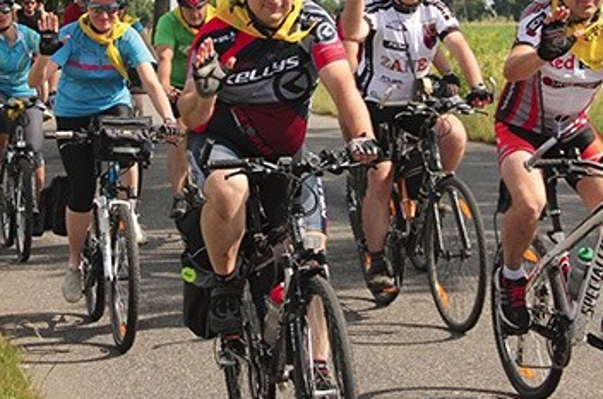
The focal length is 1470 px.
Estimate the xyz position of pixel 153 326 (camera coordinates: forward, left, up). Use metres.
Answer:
(8.22, 0.83, -0.71)

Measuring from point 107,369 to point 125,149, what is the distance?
1422 millimetres

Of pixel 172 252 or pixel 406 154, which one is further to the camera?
pixel 172 252

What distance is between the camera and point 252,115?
573 centimetres

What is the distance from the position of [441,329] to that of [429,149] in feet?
3.52

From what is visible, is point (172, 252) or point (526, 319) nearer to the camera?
point (526, 319)

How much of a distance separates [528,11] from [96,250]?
3.09 meters

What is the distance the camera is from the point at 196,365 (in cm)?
722

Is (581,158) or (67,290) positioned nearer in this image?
(581,158)

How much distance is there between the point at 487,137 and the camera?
18.6 metres

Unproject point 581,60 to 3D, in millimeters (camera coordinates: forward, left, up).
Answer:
(6195, -1181, 585)

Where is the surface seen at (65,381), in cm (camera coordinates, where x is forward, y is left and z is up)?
(705, 113, -87)

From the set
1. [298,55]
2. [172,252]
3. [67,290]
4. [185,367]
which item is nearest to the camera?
[298,55]

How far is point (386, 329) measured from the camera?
7.87 metres

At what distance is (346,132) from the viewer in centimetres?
589

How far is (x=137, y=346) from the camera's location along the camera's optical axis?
775cm

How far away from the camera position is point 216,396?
6603 millimetres

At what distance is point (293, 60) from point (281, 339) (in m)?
1.08

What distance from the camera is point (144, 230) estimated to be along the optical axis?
38.5 feet

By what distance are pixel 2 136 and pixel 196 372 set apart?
564cm

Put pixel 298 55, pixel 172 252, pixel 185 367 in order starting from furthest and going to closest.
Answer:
pixel 172 252 → pixel 185 367 → pixel 298 55

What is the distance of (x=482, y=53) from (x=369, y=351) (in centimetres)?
2188

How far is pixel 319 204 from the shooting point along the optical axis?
5.41 meters
